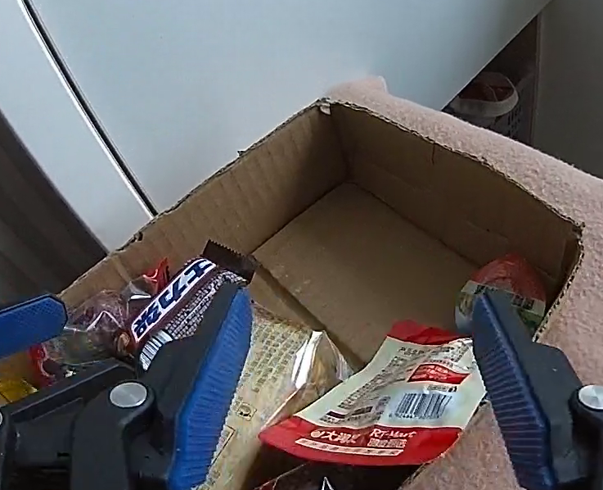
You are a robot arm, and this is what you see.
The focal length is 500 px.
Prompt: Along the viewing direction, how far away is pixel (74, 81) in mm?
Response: 242 mm.

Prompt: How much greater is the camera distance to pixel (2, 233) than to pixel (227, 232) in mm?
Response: 105 mm.

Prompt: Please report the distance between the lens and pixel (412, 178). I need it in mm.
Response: 259 mm.

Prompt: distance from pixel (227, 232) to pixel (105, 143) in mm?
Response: 89 mm.

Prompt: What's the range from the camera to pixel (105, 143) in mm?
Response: 277 mm.

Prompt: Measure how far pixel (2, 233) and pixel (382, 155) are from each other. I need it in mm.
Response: 327 mm.

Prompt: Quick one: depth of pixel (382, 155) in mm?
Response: 268 mm.

